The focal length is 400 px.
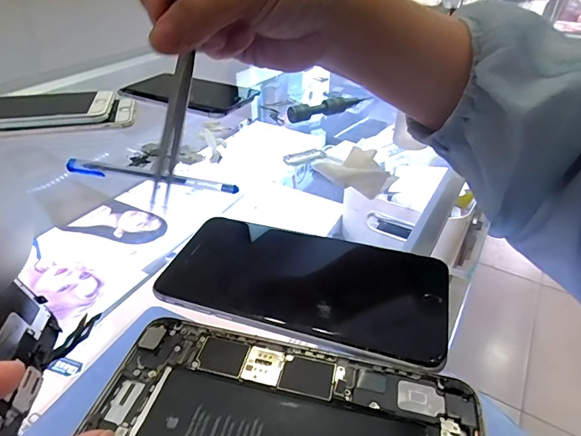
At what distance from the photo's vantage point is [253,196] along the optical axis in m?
0.702

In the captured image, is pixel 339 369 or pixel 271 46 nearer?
pixel 339 369

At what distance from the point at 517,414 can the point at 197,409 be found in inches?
49.99

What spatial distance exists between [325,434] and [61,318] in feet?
1.449

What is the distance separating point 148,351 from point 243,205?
528mm

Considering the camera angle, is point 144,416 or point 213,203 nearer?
point 144,416

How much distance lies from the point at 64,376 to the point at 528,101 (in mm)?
458

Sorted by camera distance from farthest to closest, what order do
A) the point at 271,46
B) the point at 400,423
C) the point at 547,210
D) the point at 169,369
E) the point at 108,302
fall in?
1. the point at 108,302
2. the point at 547,210
3. the point at 271,46
4. the point at 169,369
5. the point at 400,423

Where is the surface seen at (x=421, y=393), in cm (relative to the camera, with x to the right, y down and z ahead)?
(5.7, 7.7, 17.5)

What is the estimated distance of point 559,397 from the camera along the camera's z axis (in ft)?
3.495

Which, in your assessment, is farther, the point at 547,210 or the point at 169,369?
the point at 547,210

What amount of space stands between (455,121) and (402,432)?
0.175 metres

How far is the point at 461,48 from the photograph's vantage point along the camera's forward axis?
0.228 meters

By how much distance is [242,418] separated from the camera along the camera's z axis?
6.46 inches

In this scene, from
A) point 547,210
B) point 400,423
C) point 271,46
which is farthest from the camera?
point 547,210

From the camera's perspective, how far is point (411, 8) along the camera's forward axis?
223 millimetres

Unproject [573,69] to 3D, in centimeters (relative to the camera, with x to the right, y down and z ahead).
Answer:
(16.4, -8.7, 23.2)

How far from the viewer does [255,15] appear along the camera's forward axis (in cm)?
19.3

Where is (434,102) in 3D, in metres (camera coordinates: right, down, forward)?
(0.092, -0.074, 0.255)

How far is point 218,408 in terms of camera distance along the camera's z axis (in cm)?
16.7

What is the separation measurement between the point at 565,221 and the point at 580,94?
97mm

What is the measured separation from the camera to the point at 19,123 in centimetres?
38.2

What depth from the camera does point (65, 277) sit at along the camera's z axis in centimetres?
54.4
